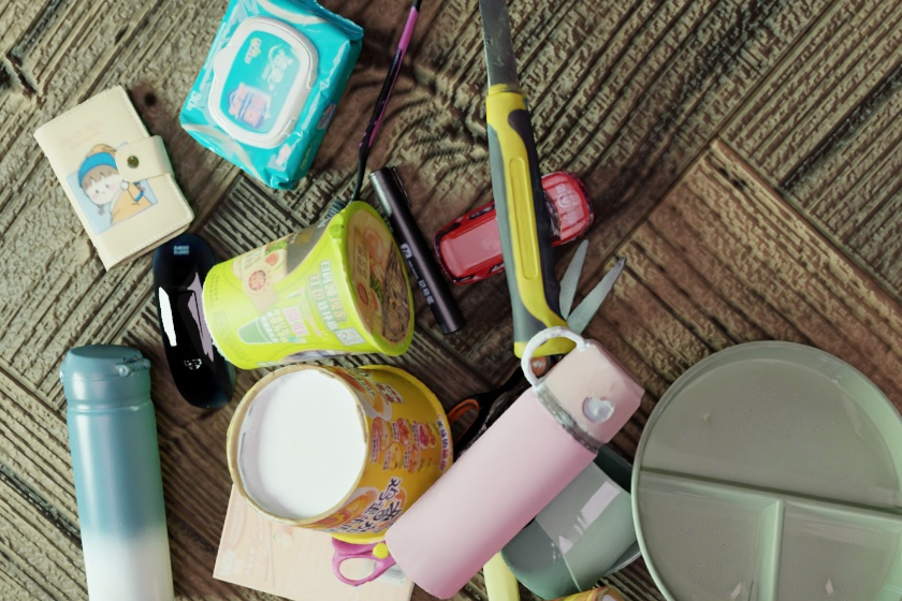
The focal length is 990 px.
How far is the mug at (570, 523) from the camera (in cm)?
74.6
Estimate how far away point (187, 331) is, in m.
0.744
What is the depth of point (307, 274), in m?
0.653
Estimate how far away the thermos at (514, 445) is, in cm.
66.5
